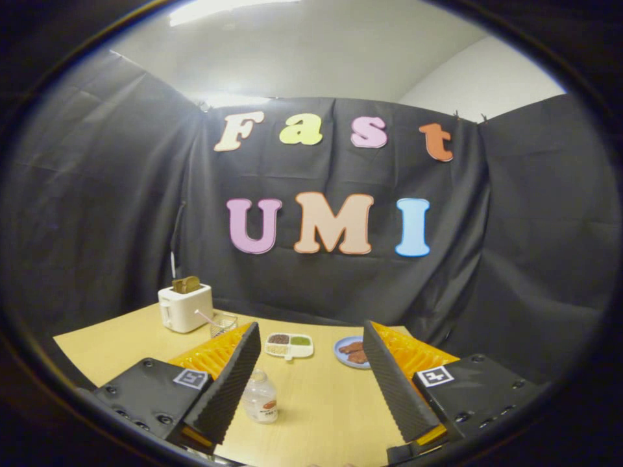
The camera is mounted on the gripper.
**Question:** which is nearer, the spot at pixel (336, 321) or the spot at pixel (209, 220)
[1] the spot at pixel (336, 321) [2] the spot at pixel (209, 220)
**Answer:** [1]

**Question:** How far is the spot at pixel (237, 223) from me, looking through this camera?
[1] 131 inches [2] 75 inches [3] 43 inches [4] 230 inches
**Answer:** [3]

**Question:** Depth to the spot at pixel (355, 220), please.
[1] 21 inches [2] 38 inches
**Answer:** [2]

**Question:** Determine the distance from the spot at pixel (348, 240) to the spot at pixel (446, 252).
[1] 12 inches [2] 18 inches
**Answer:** [2]

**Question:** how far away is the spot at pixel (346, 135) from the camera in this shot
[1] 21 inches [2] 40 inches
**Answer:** [2]

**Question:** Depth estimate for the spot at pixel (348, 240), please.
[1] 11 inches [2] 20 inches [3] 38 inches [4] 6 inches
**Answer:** [3]

